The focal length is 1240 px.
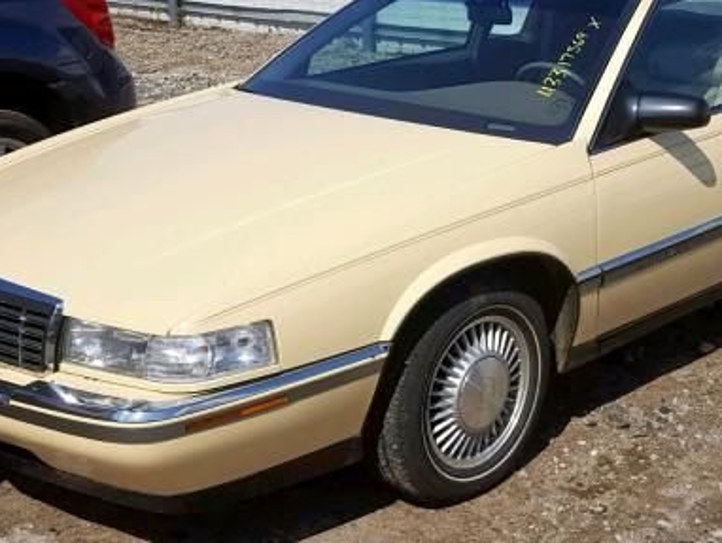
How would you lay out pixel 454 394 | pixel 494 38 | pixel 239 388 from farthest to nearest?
pixel 494 38 → pixel 454 394 → pixel 239 388

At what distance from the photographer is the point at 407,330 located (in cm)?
351

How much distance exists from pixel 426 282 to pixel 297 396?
0.51 m

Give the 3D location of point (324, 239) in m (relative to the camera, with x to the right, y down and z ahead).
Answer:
(-0.10, -0.09, 3.38)

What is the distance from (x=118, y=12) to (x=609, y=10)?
1216 cm

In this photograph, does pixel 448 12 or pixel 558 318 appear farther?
pixel 448 12

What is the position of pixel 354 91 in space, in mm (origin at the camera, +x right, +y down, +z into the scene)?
(-24, -669, 4600)

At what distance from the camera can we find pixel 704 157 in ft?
14.2

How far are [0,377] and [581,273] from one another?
5.84 ft

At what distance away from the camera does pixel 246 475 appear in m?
3.29

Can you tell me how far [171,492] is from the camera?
3.24 meters

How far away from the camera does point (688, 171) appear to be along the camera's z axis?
4248mm

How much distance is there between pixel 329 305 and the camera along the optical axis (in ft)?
10.8

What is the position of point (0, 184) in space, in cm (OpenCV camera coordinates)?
(-119, -29, 416)

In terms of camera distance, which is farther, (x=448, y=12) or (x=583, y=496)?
(x=448, y=12)

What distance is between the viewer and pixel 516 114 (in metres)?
4.14

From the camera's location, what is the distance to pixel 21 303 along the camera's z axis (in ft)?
11.0

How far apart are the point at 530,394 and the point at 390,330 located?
789 mm

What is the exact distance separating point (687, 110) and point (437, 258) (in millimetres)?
1064

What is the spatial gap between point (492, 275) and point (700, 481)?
1021 millimetres

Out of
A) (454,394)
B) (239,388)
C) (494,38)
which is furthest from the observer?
(494,38)

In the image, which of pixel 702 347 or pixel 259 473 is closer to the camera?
pixel 259 473

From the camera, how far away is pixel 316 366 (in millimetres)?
3274
